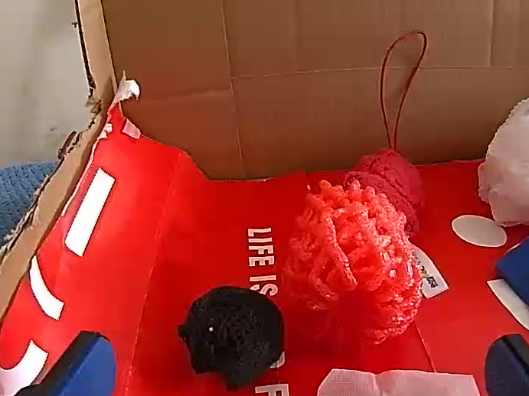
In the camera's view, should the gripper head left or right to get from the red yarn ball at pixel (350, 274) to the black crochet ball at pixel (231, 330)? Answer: left
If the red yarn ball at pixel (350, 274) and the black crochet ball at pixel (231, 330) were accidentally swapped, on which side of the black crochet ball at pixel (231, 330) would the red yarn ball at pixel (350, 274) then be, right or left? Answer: left
